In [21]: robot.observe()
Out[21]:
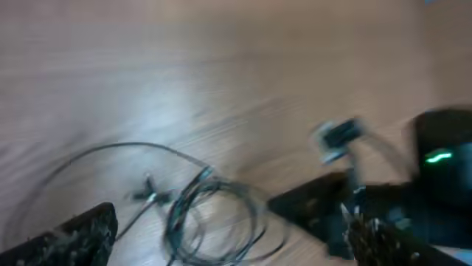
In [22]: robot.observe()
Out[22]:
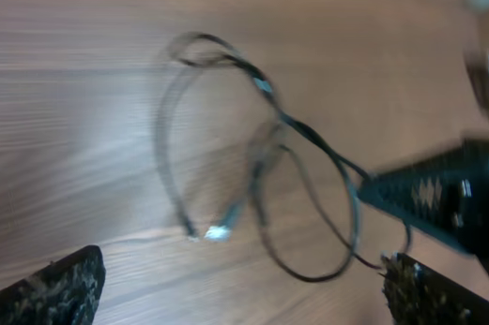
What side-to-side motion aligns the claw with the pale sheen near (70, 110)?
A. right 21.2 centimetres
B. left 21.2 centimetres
B. left 21.2 centimetres
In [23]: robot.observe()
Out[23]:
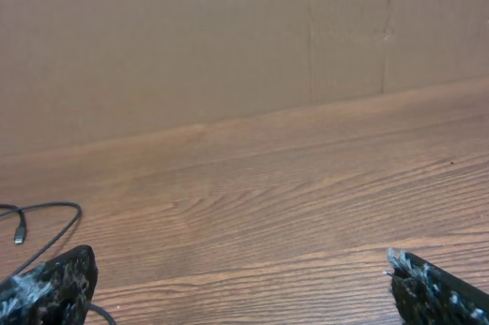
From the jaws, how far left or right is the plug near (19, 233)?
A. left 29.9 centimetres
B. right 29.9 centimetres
A. left 29.9 centimetres
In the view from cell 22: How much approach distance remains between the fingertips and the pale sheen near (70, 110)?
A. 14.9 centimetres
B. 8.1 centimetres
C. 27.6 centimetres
C. 27.6 centimetres
